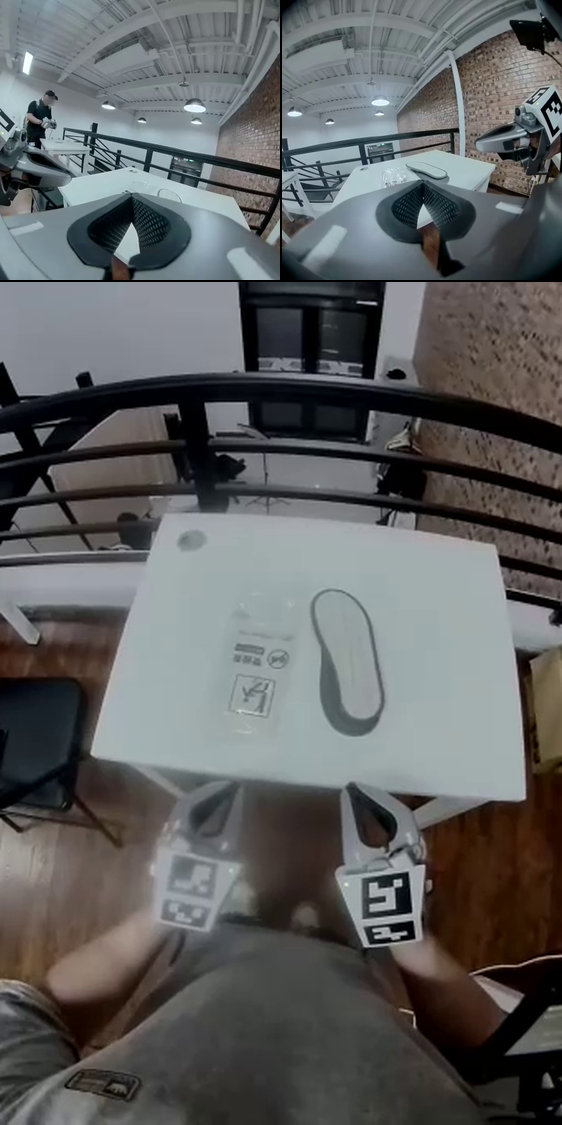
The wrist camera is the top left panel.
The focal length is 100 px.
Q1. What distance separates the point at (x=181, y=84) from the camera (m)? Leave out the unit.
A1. 2.15

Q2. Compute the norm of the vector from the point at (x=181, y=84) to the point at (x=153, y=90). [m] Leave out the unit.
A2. 1.93

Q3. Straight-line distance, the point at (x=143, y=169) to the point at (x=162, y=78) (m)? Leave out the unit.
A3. 2.79

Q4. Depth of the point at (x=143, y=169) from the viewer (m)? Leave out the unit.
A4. 1.12

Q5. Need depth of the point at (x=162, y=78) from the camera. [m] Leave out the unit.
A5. 2.77

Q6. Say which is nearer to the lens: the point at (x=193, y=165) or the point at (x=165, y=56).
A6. point at (x=165, y=56)

